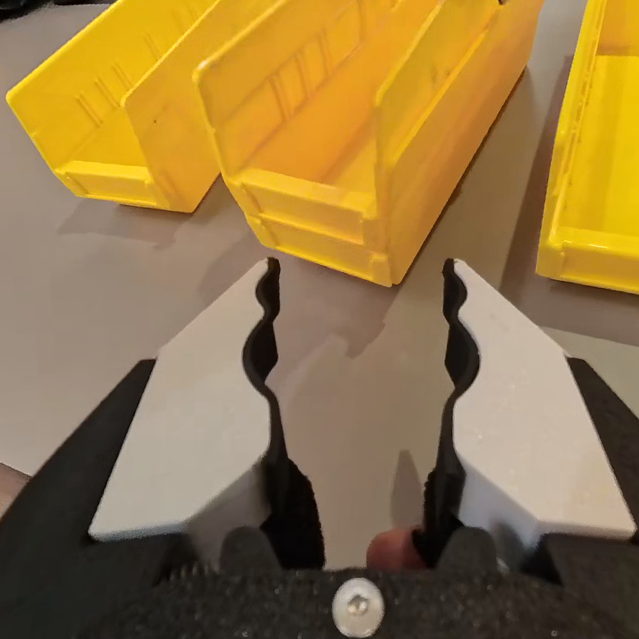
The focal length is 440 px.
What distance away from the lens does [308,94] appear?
264mm

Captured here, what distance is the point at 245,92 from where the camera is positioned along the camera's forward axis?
0.739ft

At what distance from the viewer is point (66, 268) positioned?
0.37m

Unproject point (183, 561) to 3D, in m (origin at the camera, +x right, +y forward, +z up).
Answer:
(-0.019, 0.066, -0.034)

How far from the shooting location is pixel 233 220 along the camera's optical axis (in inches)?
13.80

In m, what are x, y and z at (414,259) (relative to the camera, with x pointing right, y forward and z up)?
(0.066, 0.284, 0.041)

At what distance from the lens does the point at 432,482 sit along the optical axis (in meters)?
0.21

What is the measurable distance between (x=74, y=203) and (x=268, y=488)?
0.42m

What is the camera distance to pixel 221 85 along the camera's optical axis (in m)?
0.21

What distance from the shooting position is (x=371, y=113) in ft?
1.07

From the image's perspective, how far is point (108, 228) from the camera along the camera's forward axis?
15.06 inches

